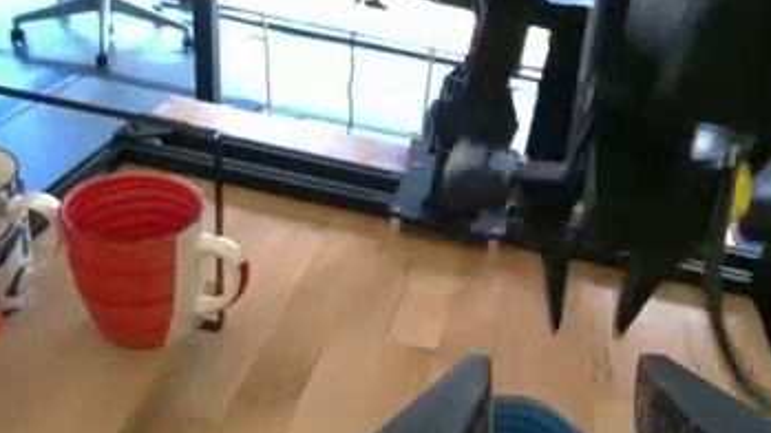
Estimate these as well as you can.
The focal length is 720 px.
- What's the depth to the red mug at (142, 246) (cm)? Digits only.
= 45
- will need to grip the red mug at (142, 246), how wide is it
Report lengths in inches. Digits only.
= 4
